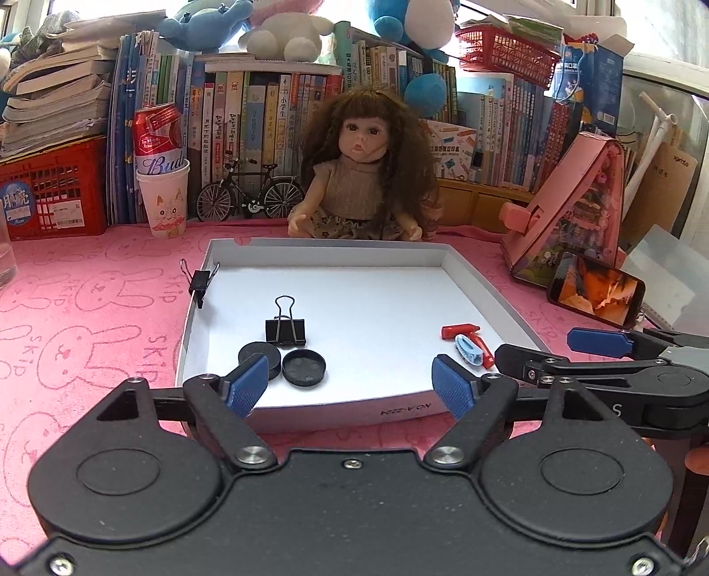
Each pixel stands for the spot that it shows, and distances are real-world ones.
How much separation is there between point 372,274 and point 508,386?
31.0 cm

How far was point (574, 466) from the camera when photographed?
47 mm

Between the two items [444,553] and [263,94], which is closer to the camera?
[444,553]

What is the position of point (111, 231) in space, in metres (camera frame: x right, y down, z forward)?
(-0.373, -0.075, 0.408)

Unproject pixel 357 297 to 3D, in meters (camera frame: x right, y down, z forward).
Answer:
(0.005, 0.019, 0.352)

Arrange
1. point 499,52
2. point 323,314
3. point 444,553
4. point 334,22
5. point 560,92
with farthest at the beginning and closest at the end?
point 560,92
point 499,52
point 334,22
point 323,314
point 444,553

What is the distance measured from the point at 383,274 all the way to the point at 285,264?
0.386ft

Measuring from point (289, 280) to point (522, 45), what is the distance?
2.055ft

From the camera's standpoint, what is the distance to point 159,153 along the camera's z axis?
1.115 ft

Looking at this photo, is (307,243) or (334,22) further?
(334,22)

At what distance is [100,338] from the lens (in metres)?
0.230

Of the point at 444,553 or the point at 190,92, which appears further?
the point at 190,92

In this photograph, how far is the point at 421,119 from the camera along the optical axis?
0.485 m

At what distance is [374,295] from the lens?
35.9 cm

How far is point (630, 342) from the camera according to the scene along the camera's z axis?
0.167m

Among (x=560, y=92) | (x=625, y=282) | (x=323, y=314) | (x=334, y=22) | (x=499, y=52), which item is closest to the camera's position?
(x=323, y=314)

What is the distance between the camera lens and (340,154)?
42.8 centimetres

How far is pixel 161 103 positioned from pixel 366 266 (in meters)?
0.385

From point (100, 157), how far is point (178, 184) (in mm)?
157

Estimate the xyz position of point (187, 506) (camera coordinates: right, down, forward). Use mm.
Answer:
(-28, 38, 41)

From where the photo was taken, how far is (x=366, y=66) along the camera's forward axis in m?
0.474

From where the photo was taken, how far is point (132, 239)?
397 millimetres

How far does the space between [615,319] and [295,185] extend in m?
0.538
